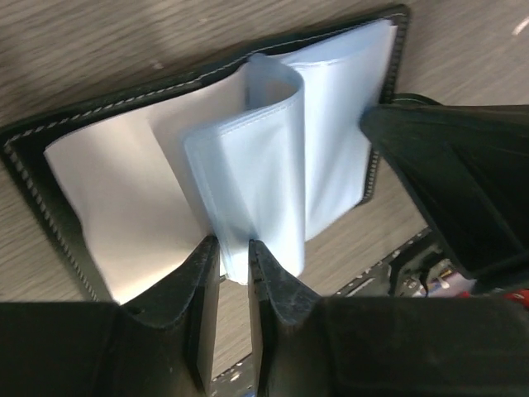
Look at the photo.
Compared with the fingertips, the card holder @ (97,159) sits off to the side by 4.2 cm to the left.
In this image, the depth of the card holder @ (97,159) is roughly 11.2 cm.
